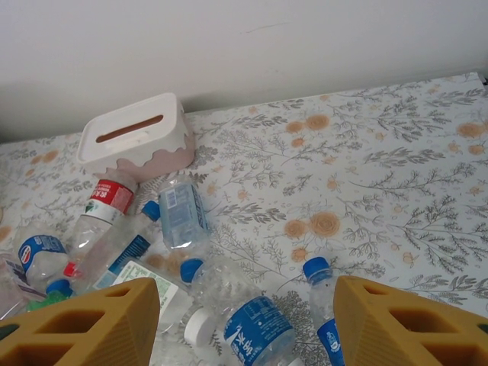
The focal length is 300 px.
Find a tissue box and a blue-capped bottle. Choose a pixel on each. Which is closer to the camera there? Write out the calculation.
Tissue box: pixel (145, 139), depth ≈ 49.6 cm
Blue-capped bottle: pixel (317, 271), depth ≈ 33.9 cm
Comparison: 33.9 < 49.6
Closer to the camera: blue-capped bottle
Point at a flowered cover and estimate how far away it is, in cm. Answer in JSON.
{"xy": [368, 178], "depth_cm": 43.4}
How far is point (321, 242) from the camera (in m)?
0.40
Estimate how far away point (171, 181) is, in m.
0.52
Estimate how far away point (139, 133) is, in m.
0.51
